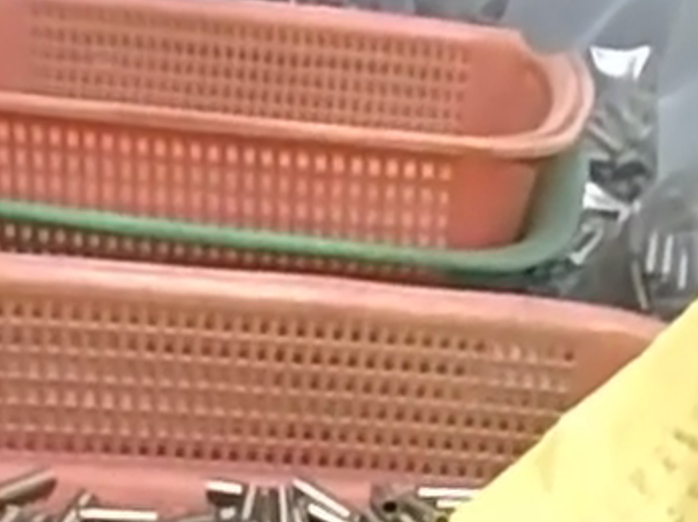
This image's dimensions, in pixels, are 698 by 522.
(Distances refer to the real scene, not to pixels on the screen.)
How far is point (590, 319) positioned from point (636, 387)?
31 mm

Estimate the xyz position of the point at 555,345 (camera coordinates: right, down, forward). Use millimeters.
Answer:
(71, 29, 492)

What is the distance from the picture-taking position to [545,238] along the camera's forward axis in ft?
1.68

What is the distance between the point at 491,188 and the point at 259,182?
8.0 centimetres

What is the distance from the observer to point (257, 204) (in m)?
0.51

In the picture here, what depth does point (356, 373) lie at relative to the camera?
0.49 metres

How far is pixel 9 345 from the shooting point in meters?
0.47

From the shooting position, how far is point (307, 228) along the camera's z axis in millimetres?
514

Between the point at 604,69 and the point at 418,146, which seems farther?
the point at 604,69

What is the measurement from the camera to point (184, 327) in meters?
0.47

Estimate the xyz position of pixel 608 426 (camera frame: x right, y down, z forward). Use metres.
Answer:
(0.085, 0.054, 0.470)

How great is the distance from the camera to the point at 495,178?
1.636 ft

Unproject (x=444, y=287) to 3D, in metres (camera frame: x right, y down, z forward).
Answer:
(0.033, 0.009, 0.499)

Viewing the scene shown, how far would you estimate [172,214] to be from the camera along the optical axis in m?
0.52

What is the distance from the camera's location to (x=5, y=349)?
1.546 feet

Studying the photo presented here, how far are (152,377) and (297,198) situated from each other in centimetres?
8.1

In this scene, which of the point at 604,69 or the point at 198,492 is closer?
the point at 198,492

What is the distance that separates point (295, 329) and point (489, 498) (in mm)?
86

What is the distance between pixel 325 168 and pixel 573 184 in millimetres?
86

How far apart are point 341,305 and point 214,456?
0.222 feet
